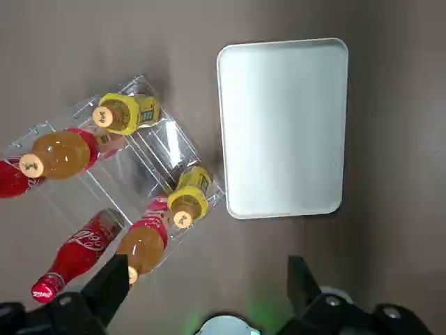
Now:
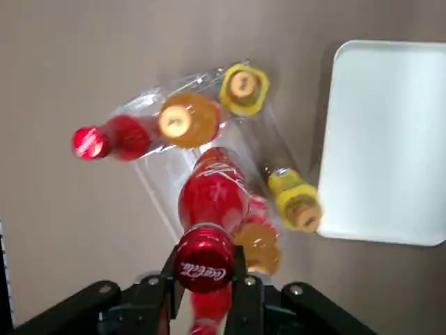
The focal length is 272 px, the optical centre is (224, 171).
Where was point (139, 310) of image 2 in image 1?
on the gripper
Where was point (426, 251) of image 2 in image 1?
[325, 218]
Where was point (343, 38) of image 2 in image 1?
[222, 44]
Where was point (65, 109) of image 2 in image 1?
out of view
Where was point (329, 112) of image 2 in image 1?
[222, 112]
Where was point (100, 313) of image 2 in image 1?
on the gripper
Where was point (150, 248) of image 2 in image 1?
hidden
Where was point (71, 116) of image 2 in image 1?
out of view
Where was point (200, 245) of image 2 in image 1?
moved
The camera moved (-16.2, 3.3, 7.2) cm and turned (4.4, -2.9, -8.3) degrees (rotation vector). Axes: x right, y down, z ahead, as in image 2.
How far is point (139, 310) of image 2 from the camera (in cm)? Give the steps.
Match in image 1: it moves with the camera, so can't triangulate
Depth by eye ≈ 8.4 cm
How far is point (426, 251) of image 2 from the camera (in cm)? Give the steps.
Match in image 1: (325, 218)
Lens distortion: small
With the camera's turn undone = (325, 218) rotated by (-4.4, 2.9, 8.3) degrees = (333, 257)
Shift in x = 333 - 426 = -93 px
Pixels from centre = 333 - 224 = 109 px
Depth = (focal length · move right - pixels from centre · move ahead) / shift = (272 · (-16.2) - 109 · 7.2) / (-93) = (-4406.4 - 784.8) / (-93) = -5191.2 / (-93) = 55.8 cm
